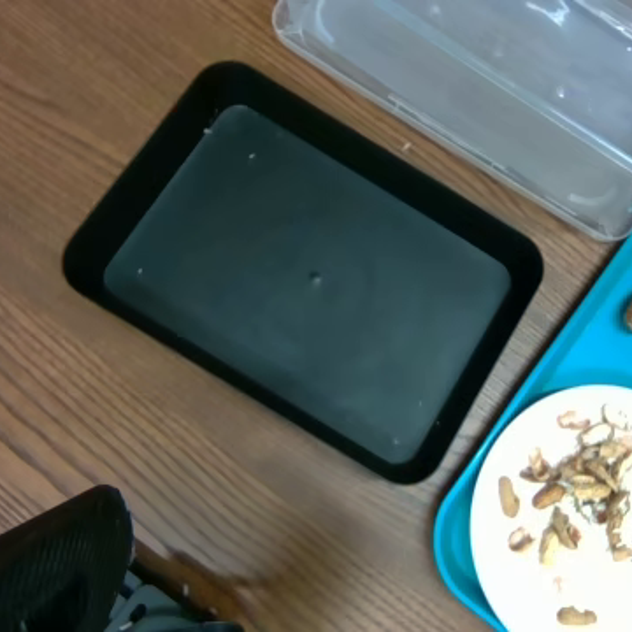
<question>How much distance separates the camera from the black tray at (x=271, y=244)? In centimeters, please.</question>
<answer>39.9 cm</answer>
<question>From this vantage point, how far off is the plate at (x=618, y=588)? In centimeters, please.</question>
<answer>38.3 cm</answer>
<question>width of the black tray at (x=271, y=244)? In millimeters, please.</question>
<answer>190 mm</answer>
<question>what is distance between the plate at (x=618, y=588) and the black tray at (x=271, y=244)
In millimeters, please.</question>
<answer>334 mm</answer>
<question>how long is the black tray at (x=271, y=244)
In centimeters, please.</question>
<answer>27.4 cm</answer>
